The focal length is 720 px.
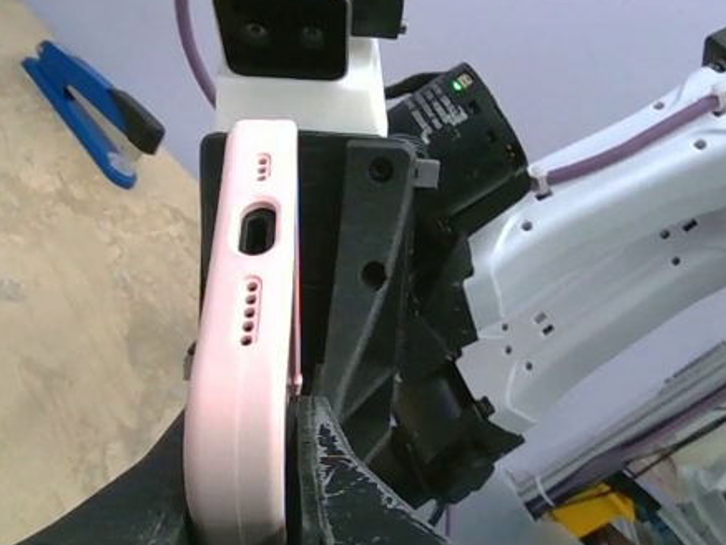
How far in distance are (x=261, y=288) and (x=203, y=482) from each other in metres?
0.03

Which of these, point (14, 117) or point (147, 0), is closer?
point (14, 117)

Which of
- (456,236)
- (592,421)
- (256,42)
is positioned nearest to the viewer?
(256,42)

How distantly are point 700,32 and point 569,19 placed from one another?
0.12 metres

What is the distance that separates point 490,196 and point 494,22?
0.42m

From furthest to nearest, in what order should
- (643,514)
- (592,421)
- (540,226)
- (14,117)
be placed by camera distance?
(643,514), (592,421), (14,117), (540,226)

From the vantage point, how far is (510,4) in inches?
27.28

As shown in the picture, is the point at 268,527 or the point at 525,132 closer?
the point at 268,527

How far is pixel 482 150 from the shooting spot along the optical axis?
0.31m

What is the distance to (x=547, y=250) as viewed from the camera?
1.228 ft

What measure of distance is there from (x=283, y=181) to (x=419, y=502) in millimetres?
440

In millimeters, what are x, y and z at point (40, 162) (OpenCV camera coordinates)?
(-258, -88, 551)

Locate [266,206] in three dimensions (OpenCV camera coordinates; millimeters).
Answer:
(-14, -10, 105)

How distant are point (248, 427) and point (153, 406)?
0.41 metres

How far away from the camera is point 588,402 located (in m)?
0.84

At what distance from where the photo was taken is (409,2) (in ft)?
2.30

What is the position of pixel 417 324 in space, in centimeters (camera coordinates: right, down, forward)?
(2.6, 2.6, 35.2)

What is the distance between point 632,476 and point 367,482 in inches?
34.27

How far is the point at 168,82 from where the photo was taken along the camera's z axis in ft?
2.47

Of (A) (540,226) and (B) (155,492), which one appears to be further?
(A) (540,226)

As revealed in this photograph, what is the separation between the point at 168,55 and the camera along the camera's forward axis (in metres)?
0.74

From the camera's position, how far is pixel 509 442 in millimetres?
488

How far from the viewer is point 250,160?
111mm
